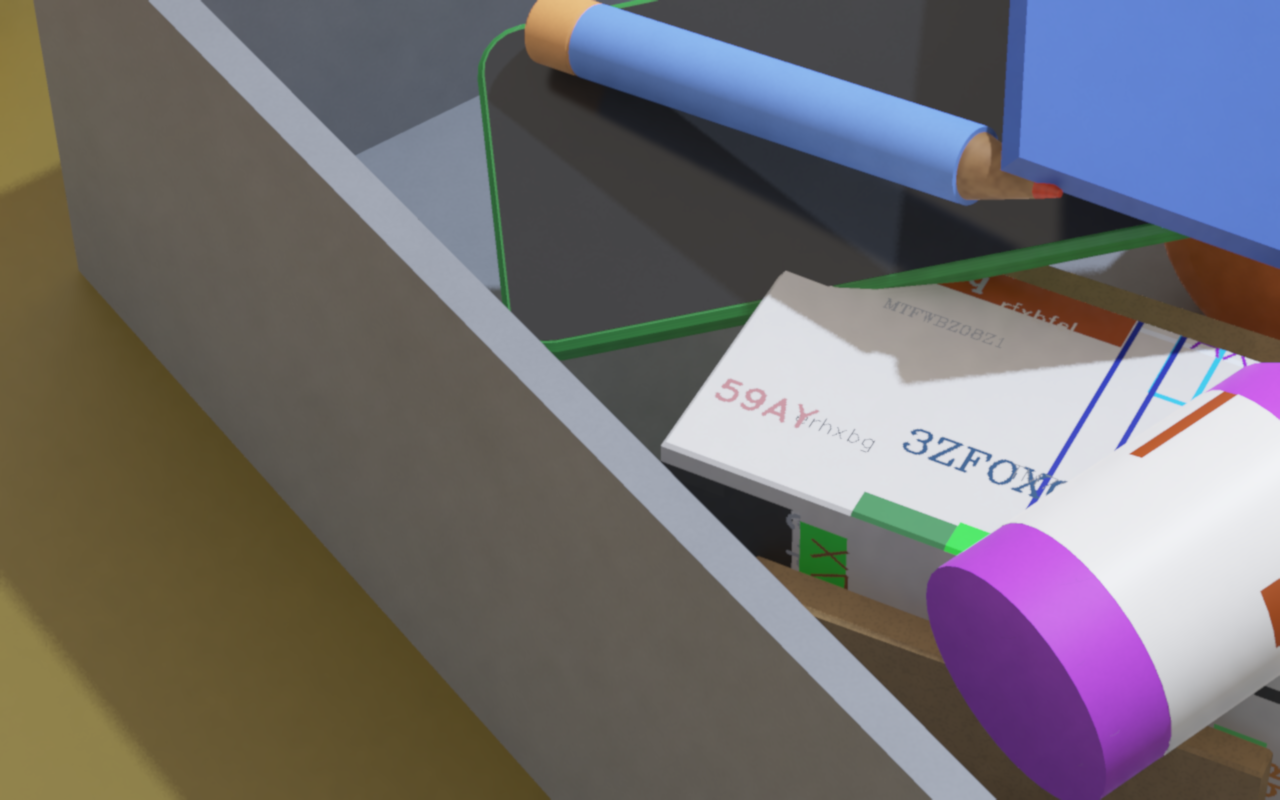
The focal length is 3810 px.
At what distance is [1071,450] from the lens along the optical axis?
74.5cm

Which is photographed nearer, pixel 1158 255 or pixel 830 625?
pixel 830 625

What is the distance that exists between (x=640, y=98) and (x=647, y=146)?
11 mm

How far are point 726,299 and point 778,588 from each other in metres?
0.140

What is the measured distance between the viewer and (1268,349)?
2.608ft

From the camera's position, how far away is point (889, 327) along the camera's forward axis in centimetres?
76.9

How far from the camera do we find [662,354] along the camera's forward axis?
85.4cm

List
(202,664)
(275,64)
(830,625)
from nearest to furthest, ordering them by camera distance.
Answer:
(830,625) < (202,664) < (275,64)

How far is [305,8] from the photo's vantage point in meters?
0.860

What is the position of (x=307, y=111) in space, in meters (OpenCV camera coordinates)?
(-0.064, -0.056, 0.737)

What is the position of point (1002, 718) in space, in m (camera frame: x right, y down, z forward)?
(0.066, 0.058, 0.693)

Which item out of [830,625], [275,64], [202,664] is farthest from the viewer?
[275,64]

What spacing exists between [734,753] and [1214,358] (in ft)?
0.478

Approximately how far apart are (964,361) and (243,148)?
5.89 inches

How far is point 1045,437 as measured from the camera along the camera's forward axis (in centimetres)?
74.8

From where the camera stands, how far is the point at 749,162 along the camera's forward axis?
0.791 metres

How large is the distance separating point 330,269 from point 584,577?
86 millimetres

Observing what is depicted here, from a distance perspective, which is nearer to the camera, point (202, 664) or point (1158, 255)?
point (202, 664)

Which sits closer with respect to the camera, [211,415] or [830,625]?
[830,625]

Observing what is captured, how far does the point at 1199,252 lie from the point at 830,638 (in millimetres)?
211

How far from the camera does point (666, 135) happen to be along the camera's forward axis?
2.617ft

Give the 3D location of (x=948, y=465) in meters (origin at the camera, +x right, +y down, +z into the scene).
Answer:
(0.060, 0.013, 0.743)

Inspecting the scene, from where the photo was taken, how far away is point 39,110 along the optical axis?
0.918 metres
